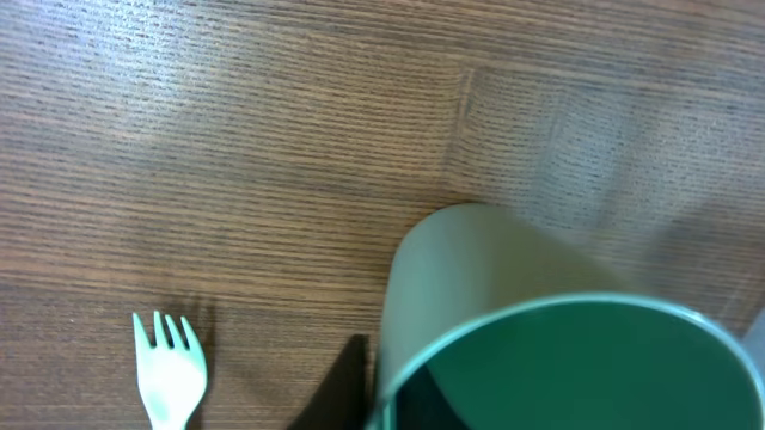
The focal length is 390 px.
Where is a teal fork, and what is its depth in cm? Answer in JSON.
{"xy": [171, 366], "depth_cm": 14.8}
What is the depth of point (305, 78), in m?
0.125
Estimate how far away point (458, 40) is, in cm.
12.6
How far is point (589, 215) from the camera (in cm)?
15.5
